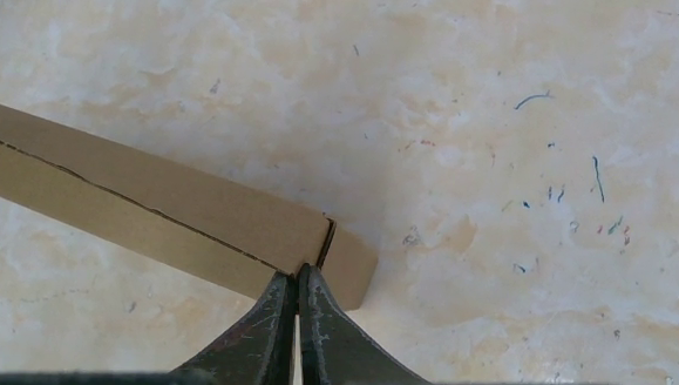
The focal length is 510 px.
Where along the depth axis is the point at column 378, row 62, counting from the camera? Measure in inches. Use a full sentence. The distance from the camera to the point at column 378, row 62 is 12.0 inches.
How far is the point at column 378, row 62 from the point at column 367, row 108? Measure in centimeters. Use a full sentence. The real-world distance between the point at column 378, row 62 and the point at column 367, row 108 is approximately 2.9 centimeters.
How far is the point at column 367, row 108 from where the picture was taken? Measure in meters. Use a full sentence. The camera sees the point at column 367, row 108 at a depth of 0.300 meters.
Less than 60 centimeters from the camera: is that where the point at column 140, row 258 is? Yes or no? yes
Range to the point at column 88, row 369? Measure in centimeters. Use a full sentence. The estimated depth of the point at column 88, row 369 from the camera is 29.4 centimeters.
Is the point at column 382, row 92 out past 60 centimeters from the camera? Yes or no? no
